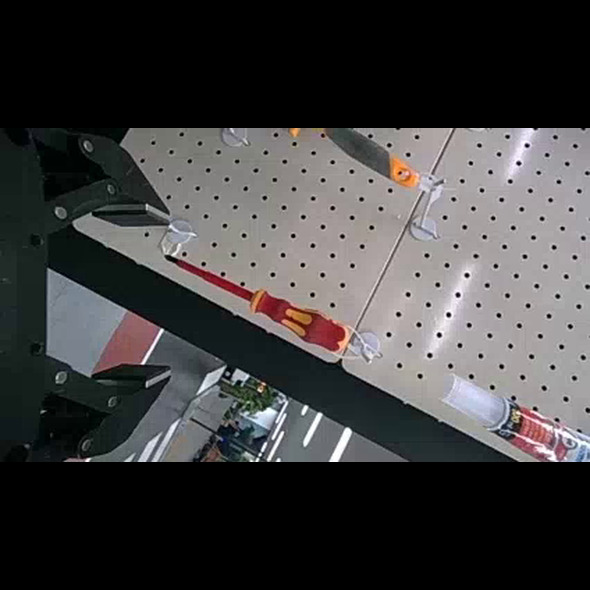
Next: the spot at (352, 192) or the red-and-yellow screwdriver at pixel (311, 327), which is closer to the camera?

the red-and-yellow screwdriver at pixel (311, 327)

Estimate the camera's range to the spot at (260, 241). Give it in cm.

39.8 centimeters

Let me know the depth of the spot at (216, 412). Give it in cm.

549.5 centimeters

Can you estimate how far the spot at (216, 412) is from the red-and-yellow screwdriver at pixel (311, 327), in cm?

583.9 centimeters

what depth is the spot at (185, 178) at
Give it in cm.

40.8 centimeters

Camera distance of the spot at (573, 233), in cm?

39.6 centimeters

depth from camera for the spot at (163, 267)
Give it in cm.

39.6 centimeters

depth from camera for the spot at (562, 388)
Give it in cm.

37.6 centimeters

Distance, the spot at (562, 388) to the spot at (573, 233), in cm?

20.3 centimeters

